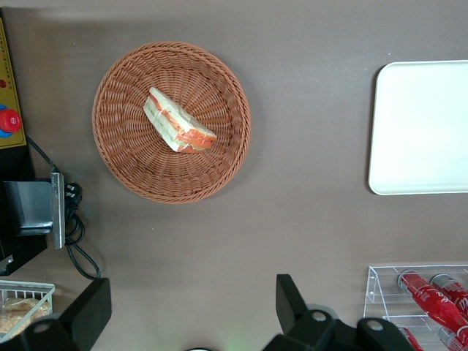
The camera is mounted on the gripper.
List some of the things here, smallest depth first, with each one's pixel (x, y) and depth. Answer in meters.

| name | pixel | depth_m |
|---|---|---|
| wrapped sandwich | [179, 129] | 0.458 |
| red emergency stop button | [10, 121] | 0.510 |
| red bottle | [439, 308] | 0.542 |
| round wicker basket | [127, 142] | 0.572 |
| white rectangular tray | [420, 139] | 0.582 |
| white plastic basket | [42, 292] | 0.649 |
| clear plastic bin | [385, 299] | 0.673 |

